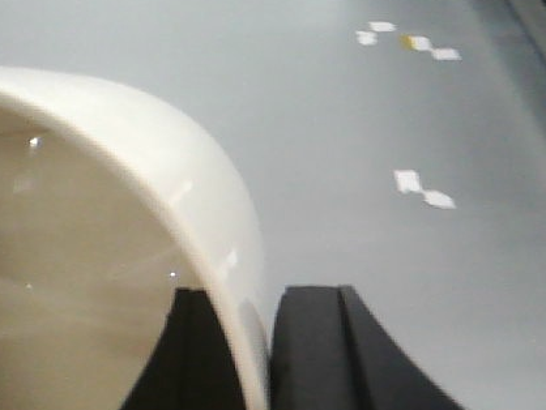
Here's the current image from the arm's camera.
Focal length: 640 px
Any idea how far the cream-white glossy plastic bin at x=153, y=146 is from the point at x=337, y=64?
5.7 feet
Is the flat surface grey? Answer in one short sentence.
Yes, the flat surface is grey.
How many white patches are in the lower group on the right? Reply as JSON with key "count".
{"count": 2}
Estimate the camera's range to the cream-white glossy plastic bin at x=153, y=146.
0.4 feet
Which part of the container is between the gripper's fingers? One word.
Rim
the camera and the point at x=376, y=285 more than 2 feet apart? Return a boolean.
true
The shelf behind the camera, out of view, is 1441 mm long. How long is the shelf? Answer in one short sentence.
The shelf is 1441 mm long.
